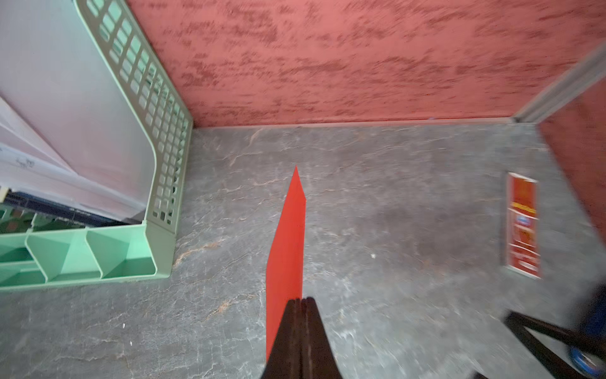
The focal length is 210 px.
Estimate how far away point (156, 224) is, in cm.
33.9
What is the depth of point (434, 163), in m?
0.47
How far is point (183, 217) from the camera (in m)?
0.41
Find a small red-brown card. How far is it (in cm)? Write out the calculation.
Position in the image: (522, 255)
Edges: (519, 175), (523, 274)
Size in pixels = sqrt((523 - 519)^2 + (274 - 175)^2) = 99 px
True size: about 19.6 cm
Distance = focal length * true size / size in pixels = 210 * 19.6 / 99 = 41.6 cm
